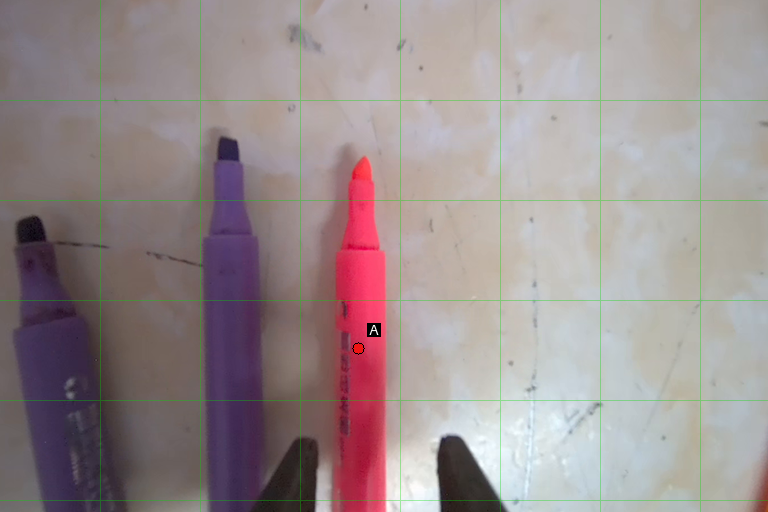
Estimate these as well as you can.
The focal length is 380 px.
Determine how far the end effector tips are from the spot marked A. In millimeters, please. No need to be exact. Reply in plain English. 27 mm in a straight line.
